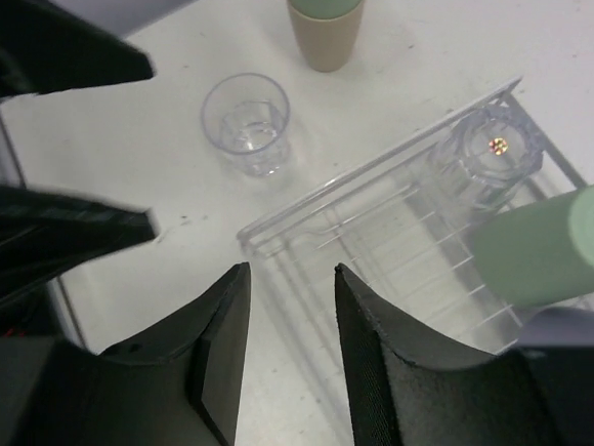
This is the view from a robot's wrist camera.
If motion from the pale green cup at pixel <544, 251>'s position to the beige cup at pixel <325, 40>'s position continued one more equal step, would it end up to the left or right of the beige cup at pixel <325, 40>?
left
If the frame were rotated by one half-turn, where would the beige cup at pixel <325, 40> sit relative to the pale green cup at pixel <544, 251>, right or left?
right
